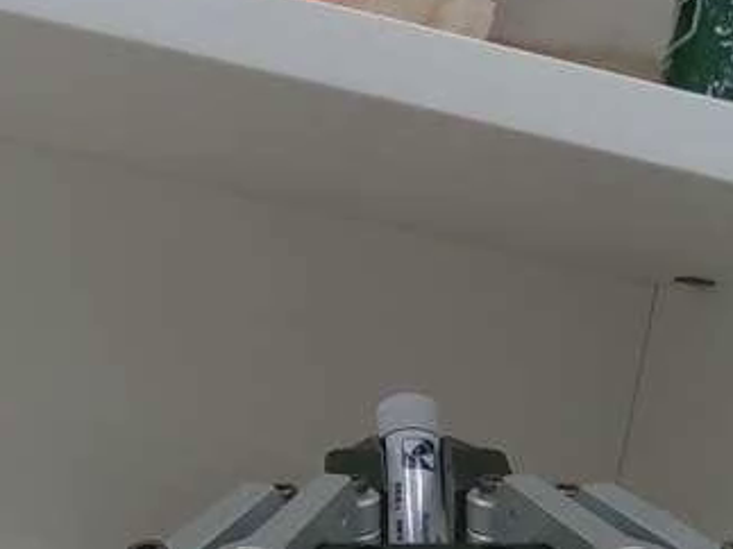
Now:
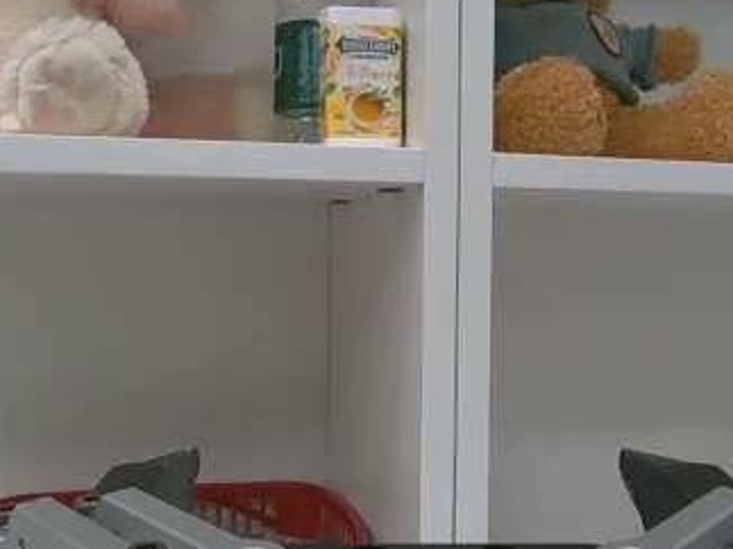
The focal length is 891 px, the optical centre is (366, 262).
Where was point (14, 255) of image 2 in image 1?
[177, 263]
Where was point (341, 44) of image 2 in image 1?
out of view
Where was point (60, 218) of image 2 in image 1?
[254, 223]
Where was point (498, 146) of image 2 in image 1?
out of view
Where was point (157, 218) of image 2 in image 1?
[396, 252]
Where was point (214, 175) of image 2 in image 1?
[642, 157]
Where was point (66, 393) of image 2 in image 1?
[205, 488]
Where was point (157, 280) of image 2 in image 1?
[376, 345]
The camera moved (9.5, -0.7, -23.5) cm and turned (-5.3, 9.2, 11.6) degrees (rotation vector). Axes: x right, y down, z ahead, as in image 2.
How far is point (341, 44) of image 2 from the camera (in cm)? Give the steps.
Match in image 1: out of view, so can't triangulate
Estimated depth ≈ 48.0 cm
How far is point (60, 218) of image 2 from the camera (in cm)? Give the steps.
Match in image 1: (254, 223)
Lens distortion: small
With the camera's turn undone = (254, 223) rotated by (5.3, -9.2, -11.6) degrees = (89, 177)
Shift in y = 177 - 218 = -41 px
Pixels from centre = 177 - 262 = -85 px
Depth = (focal length · move down - pixels from centre · move ahead) / shift = (891 · (-0.7) - (-85) · (-23.5)) / (-41) = (-623.7 - 1997.5) / (-41) = -2621.2 / (-41) = 63.9 cm
